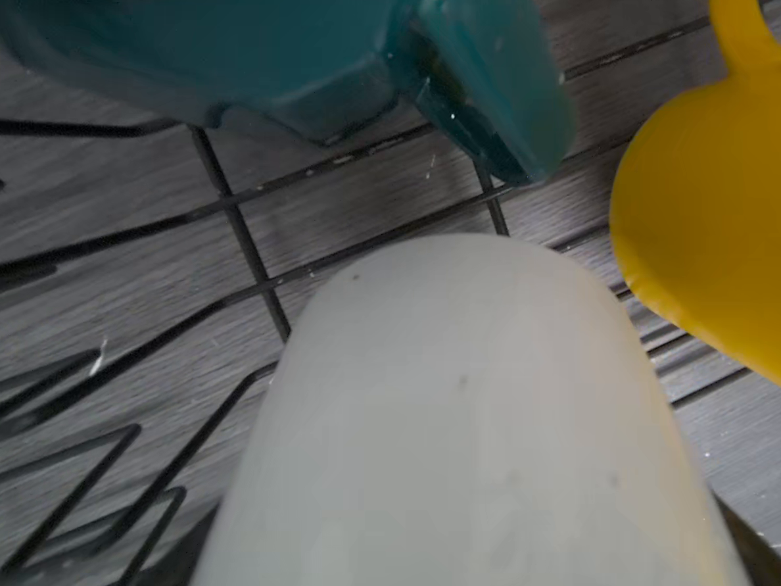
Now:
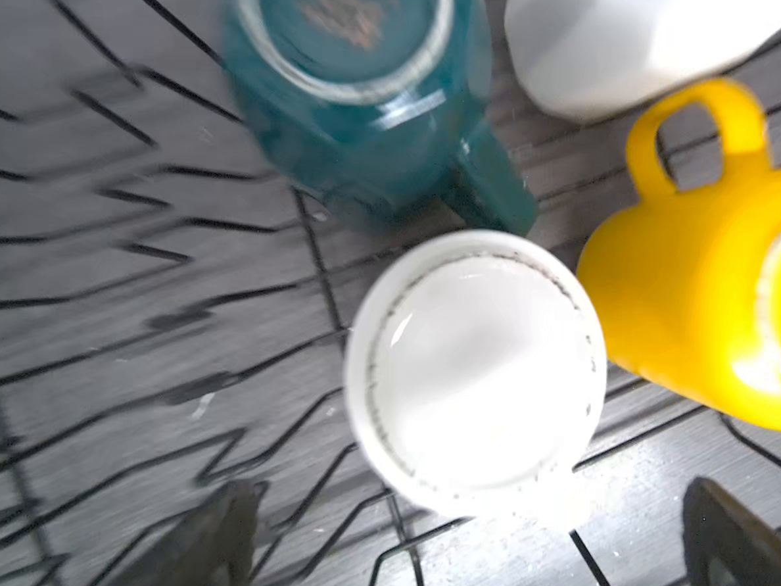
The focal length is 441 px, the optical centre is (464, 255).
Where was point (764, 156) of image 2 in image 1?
out of view
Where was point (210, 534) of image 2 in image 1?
on the gripper
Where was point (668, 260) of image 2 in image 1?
out of view
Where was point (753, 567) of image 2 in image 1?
on the gripper
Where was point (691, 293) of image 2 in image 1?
out of view
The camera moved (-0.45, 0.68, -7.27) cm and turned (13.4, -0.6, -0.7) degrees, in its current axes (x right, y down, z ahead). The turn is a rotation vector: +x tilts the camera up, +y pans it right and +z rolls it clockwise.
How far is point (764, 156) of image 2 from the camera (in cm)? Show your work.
Match in image 1: out of view, so can't triangulate
Estimated depth: about 15.1 cm
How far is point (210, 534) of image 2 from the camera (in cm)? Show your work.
Match in image 1: it moves with the camera, so can't triangulate
Estimated depth: about 7.7 cm
